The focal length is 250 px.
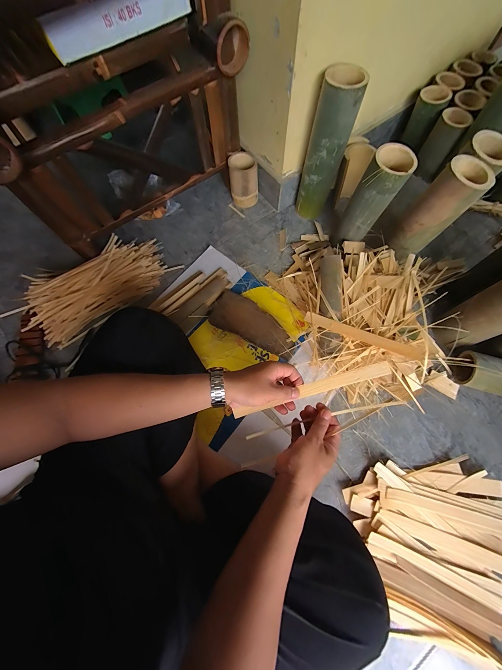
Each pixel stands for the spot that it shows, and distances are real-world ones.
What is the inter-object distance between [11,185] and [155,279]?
330 mm

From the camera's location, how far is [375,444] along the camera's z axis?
1.909 feet

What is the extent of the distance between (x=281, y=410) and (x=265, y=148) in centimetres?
72.0

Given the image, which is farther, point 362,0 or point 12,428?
point 362,0

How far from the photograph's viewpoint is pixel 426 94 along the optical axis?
2.432 feet

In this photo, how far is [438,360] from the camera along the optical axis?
0.575 metres

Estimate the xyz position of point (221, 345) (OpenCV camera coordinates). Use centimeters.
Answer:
(-8.0, 2.7, 66.4)

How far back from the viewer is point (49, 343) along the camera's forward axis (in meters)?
0.660

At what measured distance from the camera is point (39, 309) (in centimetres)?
66.1

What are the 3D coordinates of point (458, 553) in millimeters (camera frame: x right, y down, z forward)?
(431, 453, 510)

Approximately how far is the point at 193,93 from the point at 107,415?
0.701 metres

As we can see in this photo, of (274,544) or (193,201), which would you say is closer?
(274,544)

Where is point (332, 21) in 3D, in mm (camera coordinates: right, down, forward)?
(157, -606, 475)

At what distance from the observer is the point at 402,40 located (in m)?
0.607

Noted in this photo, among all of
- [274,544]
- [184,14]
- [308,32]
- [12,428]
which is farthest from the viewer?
[184,14]

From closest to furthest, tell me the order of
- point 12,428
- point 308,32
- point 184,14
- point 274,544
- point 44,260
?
point 12,428 < point 274,544 < point 308,32 < point 184,14 < point 44,260

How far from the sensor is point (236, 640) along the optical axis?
26.0cm

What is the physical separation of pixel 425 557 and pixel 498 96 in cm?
108.7

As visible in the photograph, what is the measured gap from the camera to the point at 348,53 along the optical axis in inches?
22.06

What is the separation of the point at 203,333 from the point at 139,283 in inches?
9.03

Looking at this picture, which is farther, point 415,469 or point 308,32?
point 415,469

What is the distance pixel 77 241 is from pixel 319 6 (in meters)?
0.706

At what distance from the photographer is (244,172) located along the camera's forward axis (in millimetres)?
697
